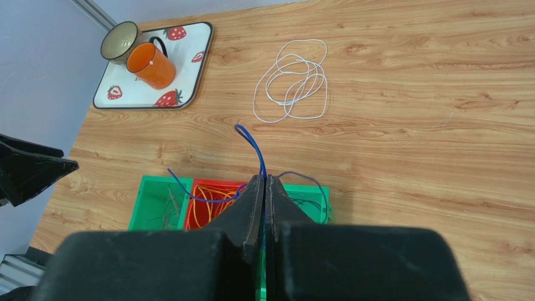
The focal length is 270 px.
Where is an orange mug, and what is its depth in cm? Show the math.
Position in the image: (149, 64)
Edge pixels: (136, 75), (167, 57)
Span in pixels = sqrt((167 - 136)**2 + (75 - 57)**2) = 36 px
Actual span ~ 8.8 cm
Depth = focal length * actual span / span in pixels = 270 * 8.8 / 36 = 66.0 cm
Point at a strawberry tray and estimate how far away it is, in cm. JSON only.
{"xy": [123, 93], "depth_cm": 76.0}
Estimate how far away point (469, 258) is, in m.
0.379
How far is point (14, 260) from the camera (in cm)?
67.9
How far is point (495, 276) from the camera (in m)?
0.363
